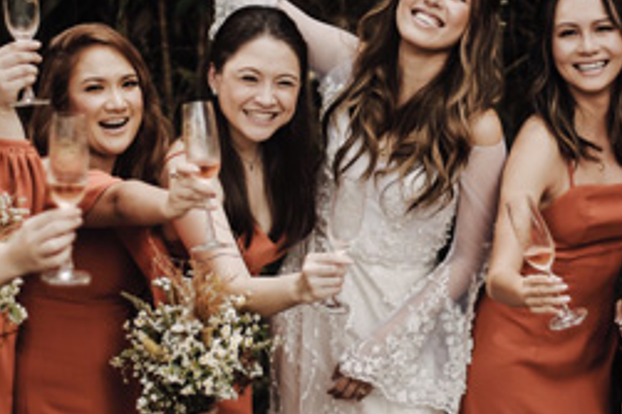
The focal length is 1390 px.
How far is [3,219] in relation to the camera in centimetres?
322

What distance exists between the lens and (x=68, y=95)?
144 inches

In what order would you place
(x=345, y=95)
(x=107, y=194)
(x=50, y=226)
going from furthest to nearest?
(x=345, y=95)
(x=107, y=194)
(x=50, y=226)

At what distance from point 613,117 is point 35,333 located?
1664 millimetres

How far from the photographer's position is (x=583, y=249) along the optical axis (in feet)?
12.5

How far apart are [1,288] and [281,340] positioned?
112 centimetres

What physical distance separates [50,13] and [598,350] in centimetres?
269

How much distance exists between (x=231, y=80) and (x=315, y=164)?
371 millimetres

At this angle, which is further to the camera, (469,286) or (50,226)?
(469,286)

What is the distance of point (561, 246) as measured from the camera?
3.79 m

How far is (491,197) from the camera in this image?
3.96 metres

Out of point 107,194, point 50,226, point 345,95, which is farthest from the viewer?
point 345,95

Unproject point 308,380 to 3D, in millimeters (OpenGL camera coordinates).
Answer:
(-5, -488, -3975)

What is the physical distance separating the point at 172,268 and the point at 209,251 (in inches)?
5.6

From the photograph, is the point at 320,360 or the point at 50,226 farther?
the point at 320,360

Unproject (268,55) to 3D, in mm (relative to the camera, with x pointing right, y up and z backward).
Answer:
(-114, 410, -3762)

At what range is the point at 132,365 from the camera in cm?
349

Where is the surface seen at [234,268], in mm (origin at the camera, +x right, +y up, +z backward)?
(-190, -153, -3500)

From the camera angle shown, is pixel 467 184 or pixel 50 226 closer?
pixel 50 226

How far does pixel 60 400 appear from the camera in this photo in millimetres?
3554

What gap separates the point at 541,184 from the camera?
3764mm

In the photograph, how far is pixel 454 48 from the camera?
4.04 metres

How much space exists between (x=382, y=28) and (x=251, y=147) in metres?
0.57
